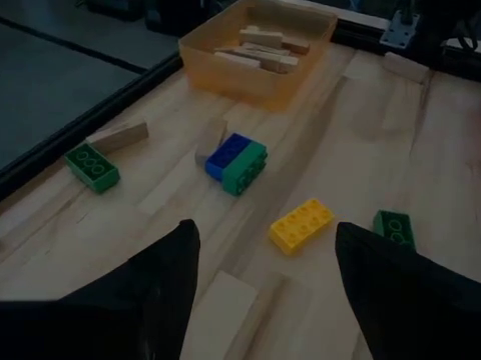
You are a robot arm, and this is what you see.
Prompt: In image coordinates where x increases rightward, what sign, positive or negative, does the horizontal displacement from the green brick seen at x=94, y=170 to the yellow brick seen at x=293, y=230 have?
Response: Positive

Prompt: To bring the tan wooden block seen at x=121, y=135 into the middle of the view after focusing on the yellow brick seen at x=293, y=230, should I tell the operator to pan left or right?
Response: Left

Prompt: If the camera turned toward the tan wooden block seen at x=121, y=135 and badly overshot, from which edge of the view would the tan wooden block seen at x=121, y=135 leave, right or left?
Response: Right

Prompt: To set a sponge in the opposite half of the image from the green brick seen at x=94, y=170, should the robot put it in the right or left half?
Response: Right

